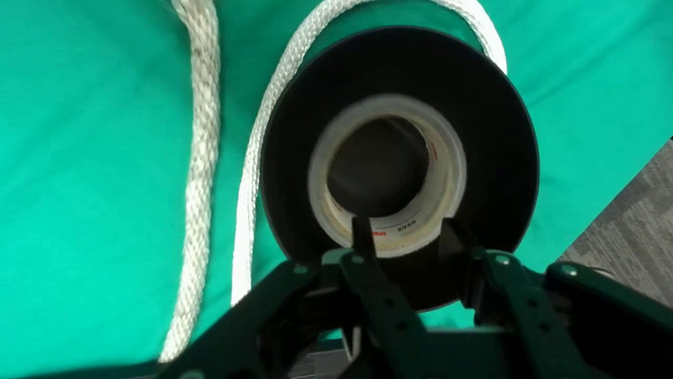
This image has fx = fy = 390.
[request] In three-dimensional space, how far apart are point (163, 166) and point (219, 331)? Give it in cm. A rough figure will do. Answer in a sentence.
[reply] I get 23 centimeters.
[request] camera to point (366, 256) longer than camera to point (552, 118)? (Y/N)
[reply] N
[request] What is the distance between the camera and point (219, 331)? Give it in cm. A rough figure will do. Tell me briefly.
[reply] Roughly 9 centimeters from the viewpoint.
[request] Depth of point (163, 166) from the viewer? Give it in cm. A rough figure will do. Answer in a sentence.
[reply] That's 29 centimeters.
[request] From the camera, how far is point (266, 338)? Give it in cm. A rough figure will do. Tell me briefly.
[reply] About 9 centimeters from the camera.
